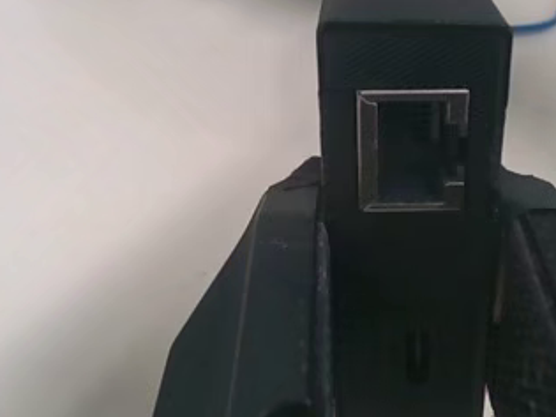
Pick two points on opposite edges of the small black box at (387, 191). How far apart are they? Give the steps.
True span ~ 1.9 cm
Edge pixels: (323, 191), (495, 191)
Apparent span = 495 - 323 = 172 px
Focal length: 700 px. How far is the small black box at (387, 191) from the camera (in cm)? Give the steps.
Depth = focal length * true span / apparent span = 700 * 1.9 / 172 = 7.7 cm
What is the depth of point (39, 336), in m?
0.184
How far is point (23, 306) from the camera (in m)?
0.188
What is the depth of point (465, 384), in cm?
8.4
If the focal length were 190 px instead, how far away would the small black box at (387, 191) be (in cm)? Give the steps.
Depth = focal length * true span / apparent span = 190 * 1.9 / 172 = 2.1 cm
